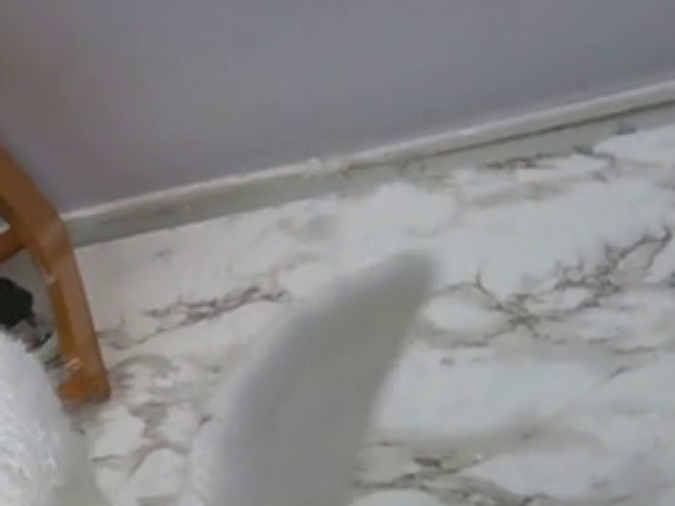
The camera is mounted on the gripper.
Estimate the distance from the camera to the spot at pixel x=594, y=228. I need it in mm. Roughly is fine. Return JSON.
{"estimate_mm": 630}
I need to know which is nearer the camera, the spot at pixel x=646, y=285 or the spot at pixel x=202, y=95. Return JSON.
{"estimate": "spot at pixel x=646, y=285"}
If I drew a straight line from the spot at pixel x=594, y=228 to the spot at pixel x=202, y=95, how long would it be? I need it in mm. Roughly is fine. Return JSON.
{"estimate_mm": 248}
